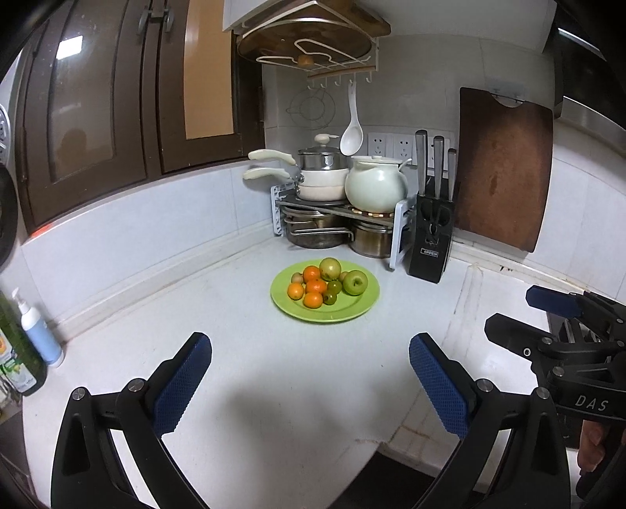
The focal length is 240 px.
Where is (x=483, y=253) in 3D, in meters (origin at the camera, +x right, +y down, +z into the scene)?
(0.493, -0.034, 0.560)

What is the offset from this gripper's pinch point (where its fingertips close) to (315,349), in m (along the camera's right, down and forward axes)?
(0.008, 0.099, 0.238)

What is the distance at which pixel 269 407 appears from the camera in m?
0.276

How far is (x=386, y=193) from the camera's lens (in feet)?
1.660

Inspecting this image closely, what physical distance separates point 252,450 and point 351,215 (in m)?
0.514

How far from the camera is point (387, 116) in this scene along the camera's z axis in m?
0.589

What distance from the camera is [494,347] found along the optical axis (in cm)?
32.5

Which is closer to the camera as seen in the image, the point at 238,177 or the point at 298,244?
the point at 238,177

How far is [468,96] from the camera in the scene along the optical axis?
398mm

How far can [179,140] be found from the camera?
513mm

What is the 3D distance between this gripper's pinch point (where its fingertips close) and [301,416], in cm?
20.7

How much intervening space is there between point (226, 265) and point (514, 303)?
0.750m

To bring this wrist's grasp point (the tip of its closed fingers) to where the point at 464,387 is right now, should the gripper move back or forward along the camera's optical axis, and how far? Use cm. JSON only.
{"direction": "back", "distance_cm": 6.4}

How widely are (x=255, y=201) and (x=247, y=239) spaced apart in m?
0.119

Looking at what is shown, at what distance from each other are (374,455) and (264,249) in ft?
1.984

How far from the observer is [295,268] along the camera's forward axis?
1.846 ft

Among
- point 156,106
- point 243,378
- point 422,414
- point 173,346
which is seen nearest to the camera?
point 422,414

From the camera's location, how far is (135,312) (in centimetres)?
44.0

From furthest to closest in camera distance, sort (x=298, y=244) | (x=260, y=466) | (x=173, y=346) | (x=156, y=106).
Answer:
(x=298, y=244) > (x=156, y=106) > (x=173, y=346) > (x=260, y=466)

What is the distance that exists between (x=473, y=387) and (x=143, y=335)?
1.678 feet

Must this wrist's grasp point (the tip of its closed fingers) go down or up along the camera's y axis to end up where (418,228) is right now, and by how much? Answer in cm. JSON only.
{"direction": "up", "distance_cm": 11.9}

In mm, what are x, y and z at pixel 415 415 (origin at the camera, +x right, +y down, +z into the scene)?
(137, 196, 249)

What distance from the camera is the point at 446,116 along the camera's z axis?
481 mm

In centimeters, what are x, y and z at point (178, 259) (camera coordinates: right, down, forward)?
(-34.0, -1.7, 55.7)

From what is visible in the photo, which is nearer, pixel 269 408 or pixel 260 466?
pixel 260 466

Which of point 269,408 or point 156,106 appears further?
point 156,106

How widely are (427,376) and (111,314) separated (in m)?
0.624
